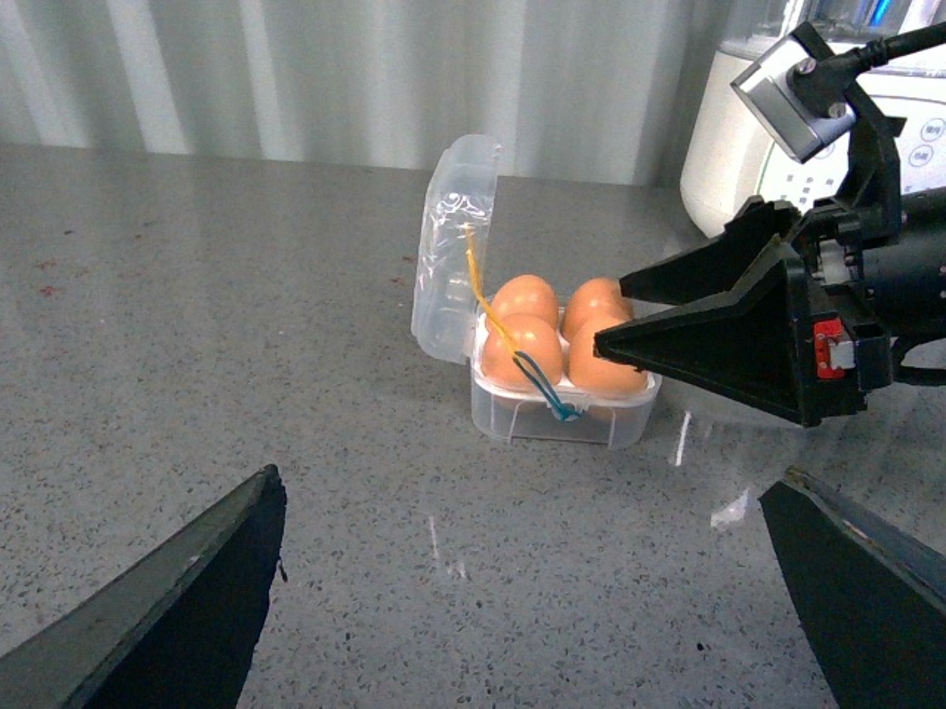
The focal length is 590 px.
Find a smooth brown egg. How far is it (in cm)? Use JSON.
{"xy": [599, 296], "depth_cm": 32.7}
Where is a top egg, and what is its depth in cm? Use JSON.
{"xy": [526, 294], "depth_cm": 32.7}
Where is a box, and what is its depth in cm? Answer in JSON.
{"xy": [461, 170], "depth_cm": 26.2}
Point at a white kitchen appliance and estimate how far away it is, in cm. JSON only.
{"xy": [733, 163], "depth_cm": 49.7}
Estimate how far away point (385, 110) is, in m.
0.721
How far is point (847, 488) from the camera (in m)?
0.296
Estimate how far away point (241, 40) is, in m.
0.686
